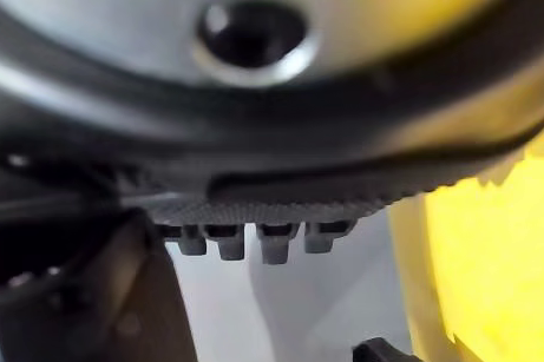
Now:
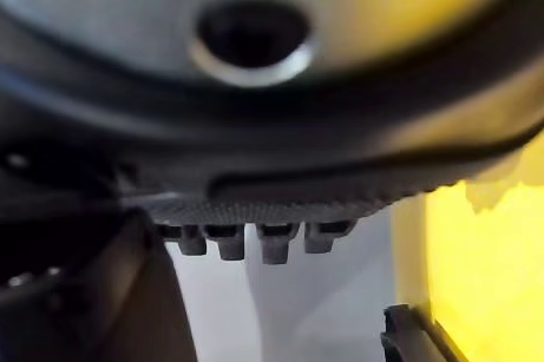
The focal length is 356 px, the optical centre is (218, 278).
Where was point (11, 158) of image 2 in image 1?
on the gripper
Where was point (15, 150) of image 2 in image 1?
on the gripper
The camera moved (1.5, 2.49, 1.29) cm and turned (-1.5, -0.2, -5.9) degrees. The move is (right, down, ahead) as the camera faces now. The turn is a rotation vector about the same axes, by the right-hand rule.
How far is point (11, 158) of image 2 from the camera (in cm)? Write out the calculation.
Same point in image 1: it moves with the camera, so can't triangulate
Depth: about 5.8 cm
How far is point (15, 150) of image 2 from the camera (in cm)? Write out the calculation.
Same point in image 1: it moves with the camera, so can't triangulate
Depth: about 5.8 cm
